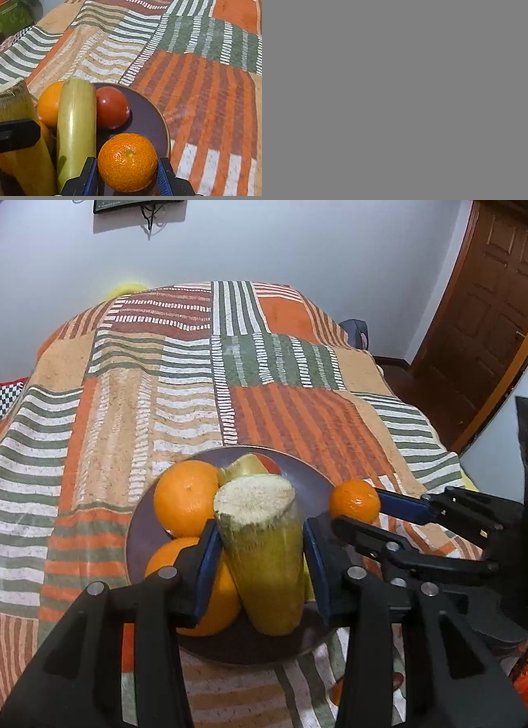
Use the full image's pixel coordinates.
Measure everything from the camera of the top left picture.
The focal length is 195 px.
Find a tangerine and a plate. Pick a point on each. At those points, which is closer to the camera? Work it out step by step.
Tangerine: at (127, 163), depth ≈ 10.6 cm
Plate: at (163, 125), depth ≈ 19.7 cm
Comparison: 10.6 < 19.7
Closer to the camera: tangerine
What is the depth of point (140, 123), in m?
0.210
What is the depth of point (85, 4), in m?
0.409
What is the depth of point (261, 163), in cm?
15.9
